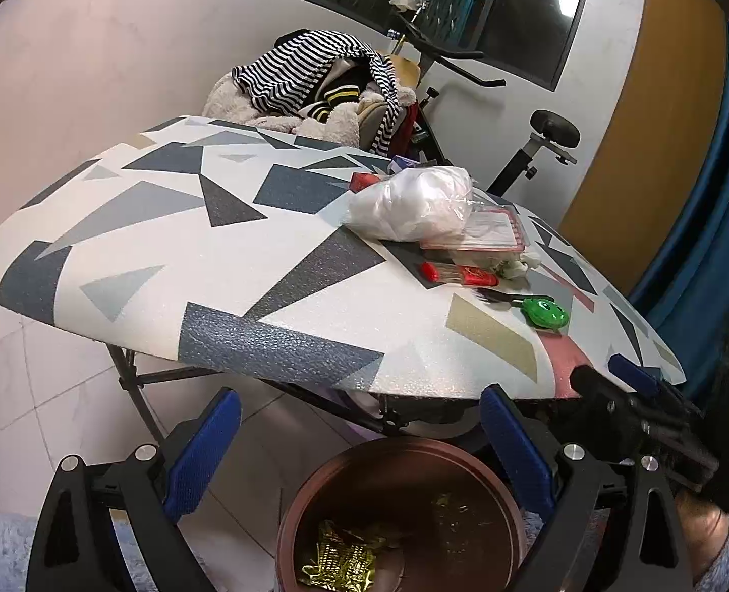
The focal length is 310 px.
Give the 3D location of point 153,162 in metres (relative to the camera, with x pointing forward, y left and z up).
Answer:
(0.303, 0.268, 0.172)

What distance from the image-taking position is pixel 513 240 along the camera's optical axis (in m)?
0.273

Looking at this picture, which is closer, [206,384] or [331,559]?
[331,559]

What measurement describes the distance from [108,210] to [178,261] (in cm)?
12.0

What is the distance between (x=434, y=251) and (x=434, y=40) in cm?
184.3

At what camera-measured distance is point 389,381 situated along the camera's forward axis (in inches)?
6.87

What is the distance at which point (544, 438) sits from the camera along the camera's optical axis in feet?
0.248

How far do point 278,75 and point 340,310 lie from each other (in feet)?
3.057

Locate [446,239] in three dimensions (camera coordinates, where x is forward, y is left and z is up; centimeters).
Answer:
(26.5, -7.2, 5.0)

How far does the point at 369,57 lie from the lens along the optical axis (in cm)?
75.2

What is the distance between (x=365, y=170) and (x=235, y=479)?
619 millimetres

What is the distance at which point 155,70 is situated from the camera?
0.626 meters

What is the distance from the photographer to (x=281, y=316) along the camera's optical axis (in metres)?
0.179

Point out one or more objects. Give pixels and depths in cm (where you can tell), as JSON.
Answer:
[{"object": "crumpled gold foil wrapper", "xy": [338, 566], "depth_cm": 32.0}, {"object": "clear red-edged box", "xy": [487, 233]}, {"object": "exercise bike", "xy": [537, 137], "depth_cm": 91.2}, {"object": "desk", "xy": [159, 248], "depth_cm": 18.9}, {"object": "brown bin", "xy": [401, 530], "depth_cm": 39.8}]

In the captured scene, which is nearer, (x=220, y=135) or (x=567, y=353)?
(x=567, y=353)

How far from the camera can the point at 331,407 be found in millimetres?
357

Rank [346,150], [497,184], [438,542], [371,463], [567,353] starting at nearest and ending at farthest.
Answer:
[567,353]
[371,463]
[438,542]
[346,150]
[497,184]

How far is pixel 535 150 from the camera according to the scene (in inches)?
37.11
